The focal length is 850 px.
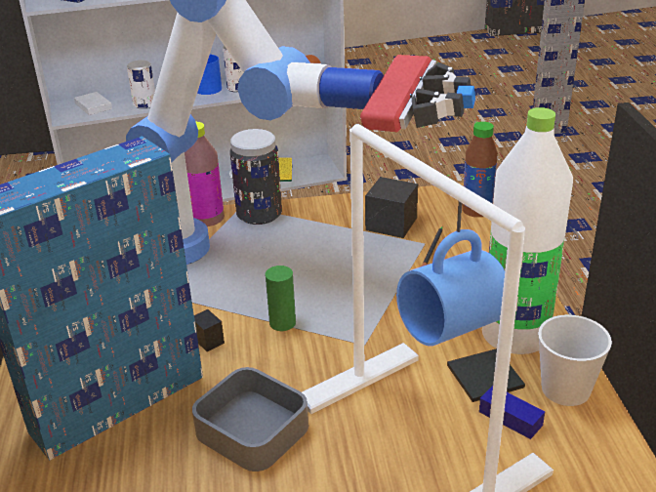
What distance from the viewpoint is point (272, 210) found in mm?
1333

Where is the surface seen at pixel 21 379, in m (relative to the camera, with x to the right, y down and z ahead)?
(-0.317, 0.138, 0.891)

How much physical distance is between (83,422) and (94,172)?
29.1 centimetres

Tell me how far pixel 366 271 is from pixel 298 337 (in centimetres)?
17.1

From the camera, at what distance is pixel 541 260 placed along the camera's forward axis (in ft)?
3.249

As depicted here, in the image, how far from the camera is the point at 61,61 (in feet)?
7.934

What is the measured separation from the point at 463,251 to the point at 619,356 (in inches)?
17.27

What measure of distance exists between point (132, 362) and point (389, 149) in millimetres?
391

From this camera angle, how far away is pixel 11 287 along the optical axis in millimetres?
827

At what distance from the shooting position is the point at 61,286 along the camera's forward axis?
0.864 meters

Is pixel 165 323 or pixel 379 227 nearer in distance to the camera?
pixel 165 323

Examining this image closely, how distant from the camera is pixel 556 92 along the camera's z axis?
2842 mm

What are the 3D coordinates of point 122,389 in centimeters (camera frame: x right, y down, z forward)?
(-23.3, 16.2, 97.4)

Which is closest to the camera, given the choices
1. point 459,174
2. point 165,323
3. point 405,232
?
point 165,323

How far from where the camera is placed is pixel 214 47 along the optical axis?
252.6 centimetres

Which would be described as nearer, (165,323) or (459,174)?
(165,323)

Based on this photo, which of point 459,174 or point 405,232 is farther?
point 459,174

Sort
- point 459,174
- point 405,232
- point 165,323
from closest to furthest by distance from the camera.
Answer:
point 165,323, point 405,232, point 459,174

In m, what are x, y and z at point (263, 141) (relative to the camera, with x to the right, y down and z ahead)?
(-0.098, -0.158, 1.286)

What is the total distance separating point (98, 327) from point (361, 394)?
31.7cm

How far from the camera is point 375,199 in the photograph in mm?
1284

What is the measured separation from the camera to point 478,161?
4.236 ft

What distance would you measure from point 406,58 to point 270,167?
0.342m
